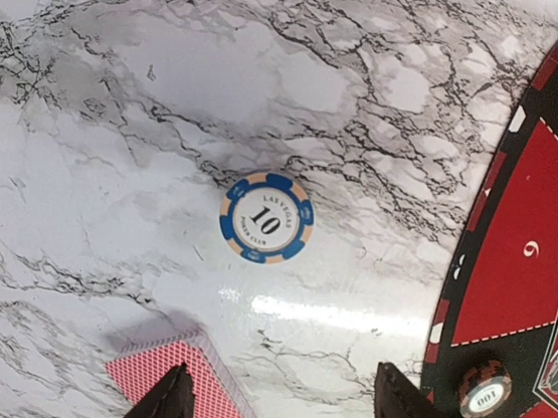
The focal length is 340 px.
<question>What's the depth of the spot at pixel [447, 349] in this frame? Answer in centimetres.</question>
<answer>17.8</answer>
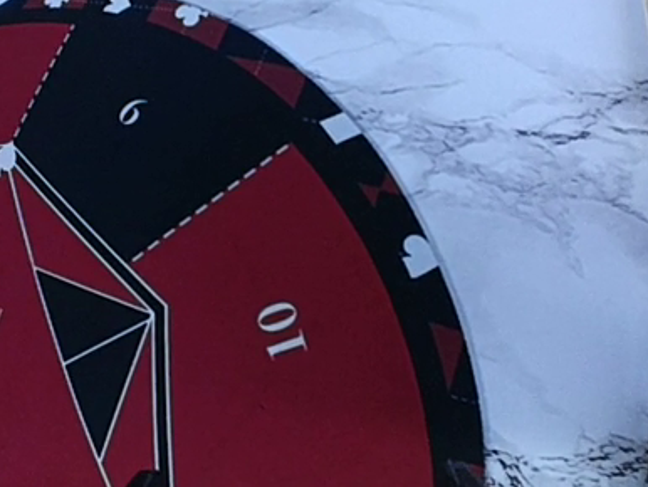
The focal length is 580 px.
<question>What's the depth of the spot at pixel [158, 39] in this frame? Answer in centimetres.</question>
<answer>24.4</answer>
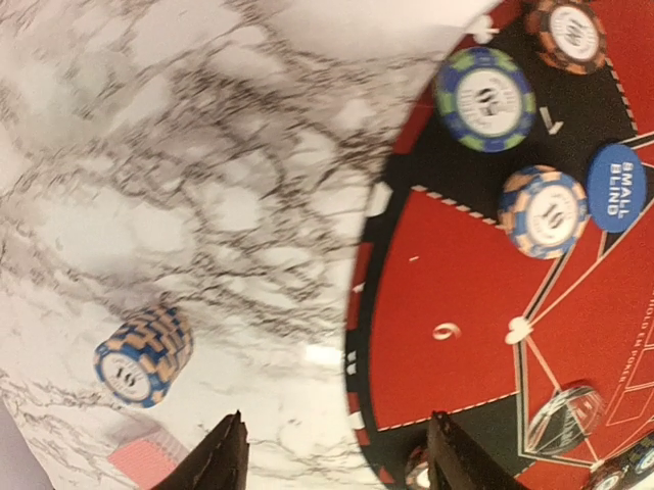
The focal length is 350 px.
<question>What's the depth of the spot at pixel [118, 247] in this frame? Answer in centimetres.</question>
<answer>16.2</answer>
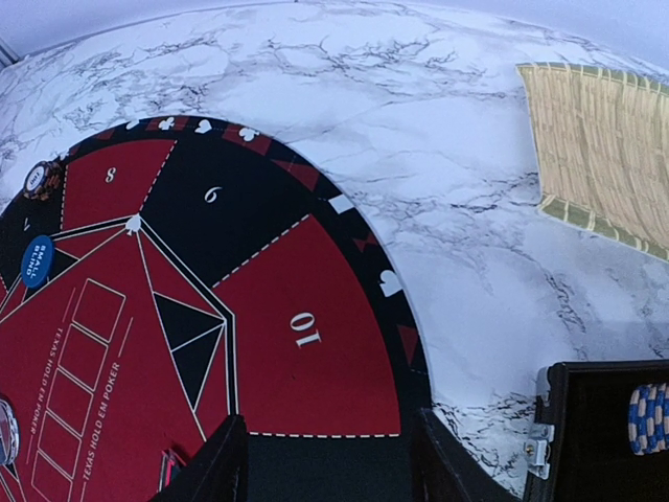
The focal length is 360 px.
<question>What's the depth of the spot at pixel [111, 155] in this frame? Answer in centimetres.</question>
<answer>27.6</answer>
